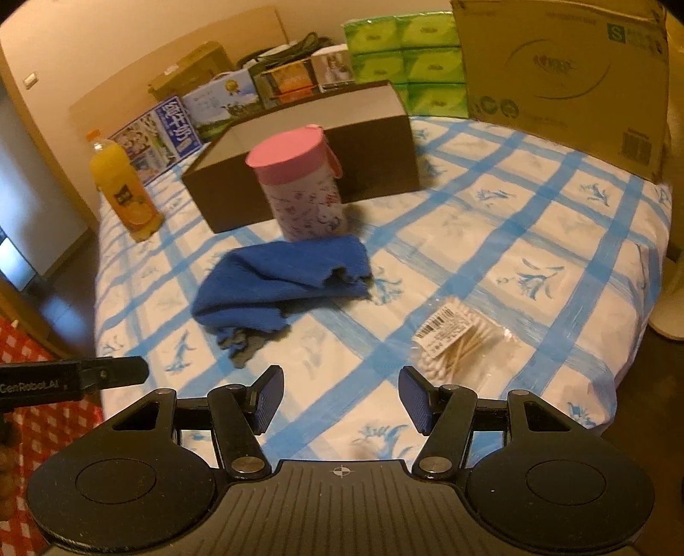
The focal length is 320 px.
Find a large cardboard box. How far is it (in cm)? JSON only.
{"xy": [563, 73], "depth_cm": 32.2}
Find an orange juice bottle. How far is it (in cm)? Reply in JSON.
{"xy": [125, 190], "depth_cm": 51.2}
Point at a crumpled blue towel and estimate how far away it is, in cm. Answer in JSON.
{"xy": [282, 284], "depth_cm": 31.7}
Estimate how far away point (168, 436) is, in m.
0.06
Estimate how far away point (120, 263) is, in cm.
55.2
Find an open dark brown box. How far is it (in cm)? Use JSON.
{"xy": [372, 145], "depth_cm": 37.6}
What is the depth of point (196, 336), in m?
0.35
